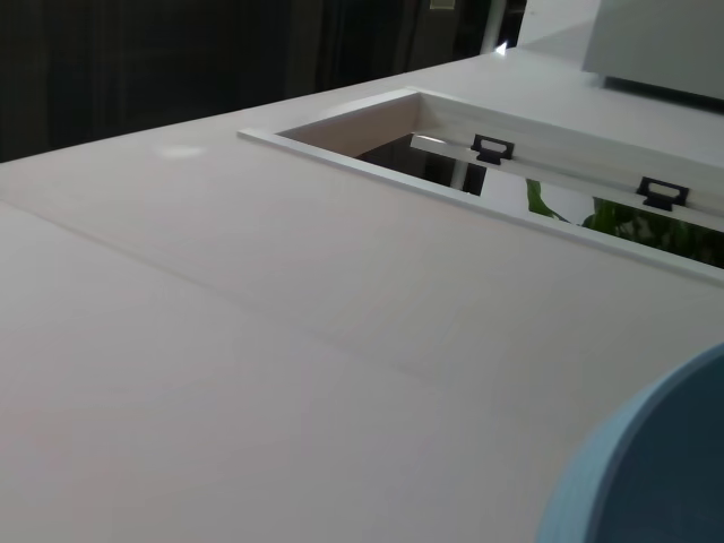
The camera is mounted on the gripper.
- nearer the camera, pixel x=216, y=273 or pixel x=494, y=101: pixel x=216, y=273
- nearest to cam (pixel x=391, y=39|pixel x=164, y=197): pixel x=164, y=197
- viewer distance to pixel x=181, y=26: 12.8 feet
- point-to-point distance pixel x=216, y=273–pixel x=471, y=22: 23.4 feet
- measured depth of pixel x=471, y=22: 24.2 feet
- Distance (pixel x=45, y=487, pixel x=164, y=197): 2.1 feet
